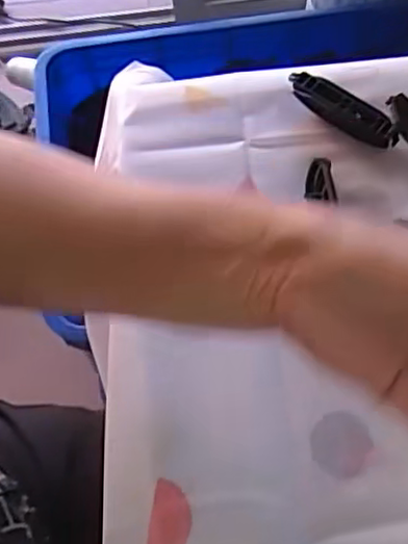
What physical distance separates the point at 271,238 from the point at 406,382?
3.26 inches

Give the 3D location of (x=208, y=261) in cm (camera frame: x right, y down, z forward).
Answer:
(0.3, -0.5, 29.0)

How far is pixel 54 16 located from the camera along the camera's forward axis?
4.095 ft

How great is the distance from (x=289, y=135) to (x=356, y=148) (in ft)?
0.14

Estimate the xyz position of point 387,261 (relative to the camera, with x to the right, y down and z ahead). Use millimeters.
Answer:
(72, -4, 259)

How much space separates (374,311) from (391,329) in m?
0.01

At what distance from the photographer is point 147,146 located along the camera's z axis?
43.4cm

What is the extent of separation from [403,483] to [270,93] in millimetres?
252

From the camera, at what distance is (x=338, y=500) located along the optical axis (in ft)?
1.10

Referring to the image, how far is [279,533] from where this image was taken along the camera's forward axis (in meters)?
0.33

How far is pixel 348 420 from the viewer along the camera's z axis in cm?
35.4

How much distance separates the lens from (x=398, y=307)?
267 mm

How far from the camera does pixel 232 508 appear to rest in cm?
33.7

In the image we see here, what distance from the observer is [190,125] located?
43.4cm

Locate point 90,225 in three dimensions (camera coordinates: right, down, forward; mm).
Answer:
(-47, -21, 298)

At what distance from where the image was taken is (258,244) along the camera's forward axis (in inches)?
11.21
